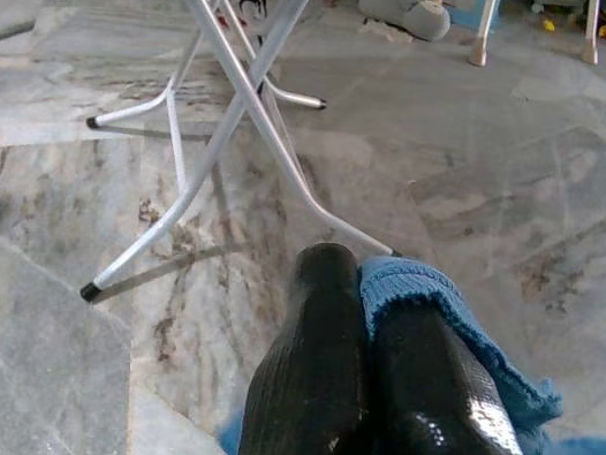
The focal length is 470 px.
Is point column 236, row 225 in excess of 200 cm from the lens? True or false?
False
Point column 50, row 81 is how far from the camera? (in centimetres)
125.6 cm
Would you say point column 260, row 331 is behind point column 121, row 187, depth-wise, from the camera's view? True or false?
False
What is the depth value of point column 561, row 306? (in centimetres)
95.7 cm
Say the depth of point column 586, row 274. (in centimetres)
102.7 cm
Length of the straight line joining point column 236, row 225 and point column 586, row 274? (in centimetres)
79.7 cm
Estimate the distance that separates point column 50, row 81 and point column 595, row 336. (in centimetres)
143.1 cm
